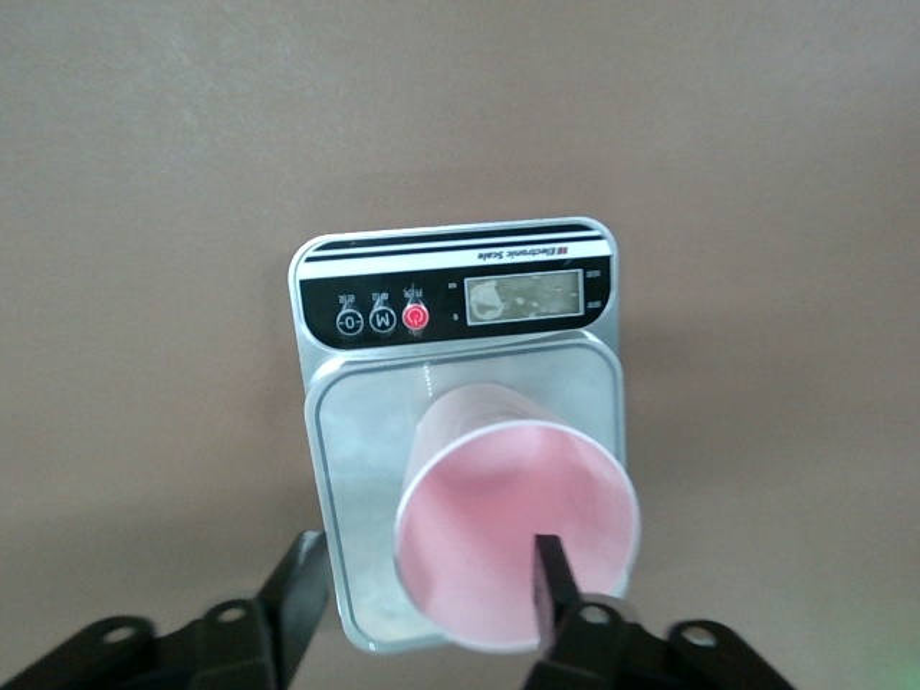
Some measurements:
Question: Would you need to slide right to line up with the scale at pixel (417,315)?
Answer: no

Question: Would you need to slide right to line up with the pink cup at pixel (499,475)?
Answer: yes

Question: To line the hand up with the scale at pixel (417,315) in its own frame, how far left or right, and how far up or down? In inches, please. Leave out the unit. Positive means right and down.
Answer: -0.4, -2.8

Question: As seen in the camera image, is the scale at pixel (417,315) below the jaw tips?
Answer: no

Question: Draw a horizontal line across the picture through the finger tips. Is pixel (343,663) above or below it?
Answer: below

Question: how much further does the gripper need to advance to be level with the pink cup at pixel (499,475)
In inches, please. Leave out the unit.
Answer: 3.7

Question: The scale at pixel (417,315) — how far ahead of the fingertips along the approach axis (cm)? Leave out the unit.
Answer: 9.3

